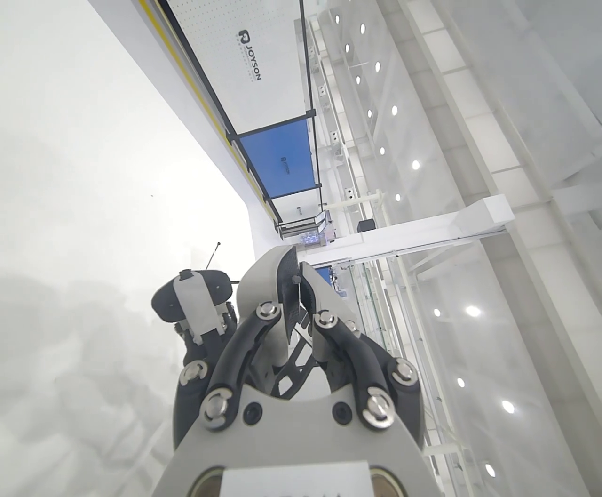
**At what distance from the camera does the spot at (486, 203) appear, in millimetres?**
2318 mm

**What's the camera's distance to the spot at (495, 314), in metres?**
2.865 m

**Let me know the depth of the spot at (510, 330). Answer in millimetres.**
2661 mm

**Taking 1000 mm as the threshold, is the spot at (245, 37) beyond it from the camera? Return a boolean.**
true

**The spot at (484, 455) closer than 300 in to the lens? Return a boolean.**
true

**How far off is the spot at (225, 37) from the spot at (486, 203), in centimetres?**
289.1 cm

